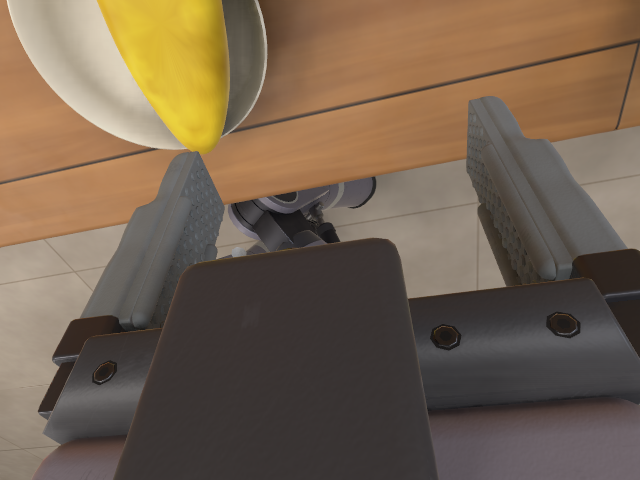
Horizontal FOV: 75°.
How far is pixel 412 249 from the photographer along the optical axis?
1.405 meters

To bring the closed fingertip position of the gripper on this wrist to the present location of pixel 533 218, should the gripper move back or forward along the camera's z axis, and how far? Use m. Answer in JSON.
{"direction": "back", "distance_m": 0.060}

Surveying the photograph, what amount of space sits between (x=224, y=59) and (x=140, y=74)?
0.147ft

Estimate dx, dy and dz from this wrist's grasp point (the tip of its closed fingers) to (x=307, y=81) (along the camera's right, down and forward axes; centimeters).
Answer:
(-1.4, -8.9, 15.9)

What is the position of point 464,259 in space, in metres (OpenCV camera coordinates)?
(0.493, 0.067, 1.433)

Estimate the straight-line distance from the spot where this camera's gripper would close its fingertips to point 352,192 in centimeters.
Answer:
83.4

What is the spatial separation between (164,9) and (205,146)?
90 millimetres

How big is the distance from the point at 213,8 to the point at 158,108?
0.067 m

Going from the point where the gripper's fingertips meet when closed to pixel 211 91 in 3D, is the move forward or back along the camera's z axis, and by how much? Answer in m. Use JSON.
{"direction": "forward", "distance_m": 0.082}

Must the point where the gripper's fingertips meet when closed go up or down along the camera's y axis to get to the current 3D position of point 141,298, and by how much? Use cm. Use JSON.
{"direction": "down", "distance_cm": 4.4}

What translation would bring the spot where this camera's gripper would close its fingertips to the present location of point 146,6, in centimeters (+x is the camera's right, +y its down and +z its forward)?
(-8.6, -7.9, 4.0)

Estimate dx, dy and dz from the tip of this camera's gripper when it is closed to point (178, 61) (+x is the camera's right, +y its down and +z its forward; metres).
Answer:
(-0.079, -0.063, 0.064)

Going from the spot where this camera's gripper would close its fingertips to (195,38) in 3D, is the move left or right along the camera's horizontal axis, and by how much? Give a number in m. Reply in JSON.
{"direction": "left", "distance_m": 0.068}

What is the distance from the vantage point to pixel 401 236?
136.6 cm

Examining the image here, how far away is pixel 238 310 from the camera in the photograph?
5.2 centimetres

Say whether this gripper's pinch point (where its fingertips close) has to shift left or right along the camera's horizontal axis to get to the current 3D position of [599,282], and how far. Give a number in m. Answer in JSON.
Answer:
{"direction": "right", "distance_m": 0.047}

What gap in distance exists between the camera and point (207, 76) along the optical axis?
0.229 m

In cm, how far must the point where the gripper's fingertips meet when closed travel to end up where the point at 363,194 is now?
88.1

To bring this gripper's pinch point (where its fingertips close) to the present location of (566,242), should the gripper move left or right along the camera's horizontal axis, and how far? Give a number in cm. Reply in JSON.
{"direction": "right", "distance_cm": 4.6}

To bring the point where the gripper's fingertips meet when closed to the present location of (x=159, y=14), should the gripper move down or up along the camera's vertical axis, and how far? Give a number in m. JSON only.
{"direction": "up", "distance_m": 0.077}
